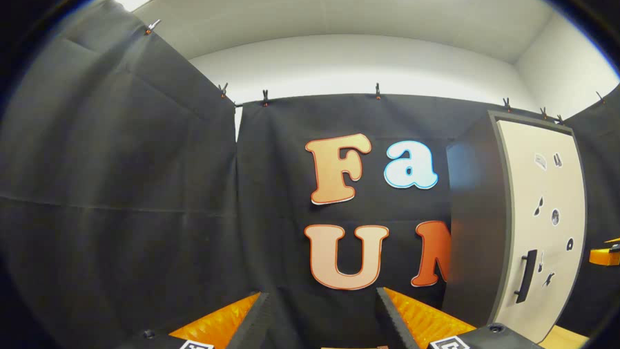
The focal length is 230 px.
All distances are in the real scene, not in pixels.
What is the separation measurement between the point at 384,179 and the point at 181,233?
0.78m

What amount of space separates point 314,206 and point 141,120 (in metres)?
0.72

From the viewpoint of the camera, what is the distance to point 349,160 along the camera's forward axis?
0.92 metres

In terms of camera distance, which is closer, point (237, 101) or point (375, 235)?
point (375, 235)

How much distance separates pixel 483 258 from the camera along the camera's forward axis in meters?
0.39

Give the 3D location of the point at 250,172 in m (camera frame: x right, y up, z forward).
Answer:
(-0.269, 0.014, 0.967)

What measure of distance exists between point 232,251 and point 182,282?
317mm

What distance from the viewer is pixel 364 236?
807 millimetres

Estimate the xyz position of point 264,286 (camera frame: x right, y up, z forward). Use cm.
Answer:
(-20.1, -53.1, 80.7)

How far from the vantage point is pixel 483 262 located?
1.274ft

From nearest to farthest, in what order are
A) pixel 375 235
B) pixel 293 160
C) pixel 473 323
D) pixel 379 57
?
pixel 473 323 → pixel 375 235 → pixel 293 160 → pixel 379 57

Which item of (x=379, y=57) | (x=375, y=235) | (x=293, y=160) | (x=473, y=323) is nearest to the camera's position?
(x=473, y=323)

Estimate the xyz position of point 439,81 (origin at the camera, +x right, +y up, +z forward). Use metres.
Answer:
(0.980, 0.849, 1.354)

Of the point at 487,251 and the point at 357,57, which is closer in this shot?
the point at 487,251

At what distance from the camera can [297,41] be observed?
1.67 m

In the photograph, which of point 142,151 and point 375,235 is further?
point 375,235

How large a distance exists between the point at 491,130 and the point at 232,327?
0.61 metres

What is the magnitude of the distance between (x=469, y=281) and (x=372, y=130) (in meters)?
0.78

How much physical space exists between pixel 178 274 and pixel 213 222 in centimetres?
27.6

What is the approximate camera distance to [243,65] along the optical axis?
1.67 m

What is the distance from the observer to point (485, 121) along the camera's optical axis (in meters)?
0.42

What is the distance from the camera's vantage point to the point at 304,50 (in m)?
1.62

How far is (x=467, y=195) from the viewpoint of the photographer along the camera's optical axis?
1.772 ft
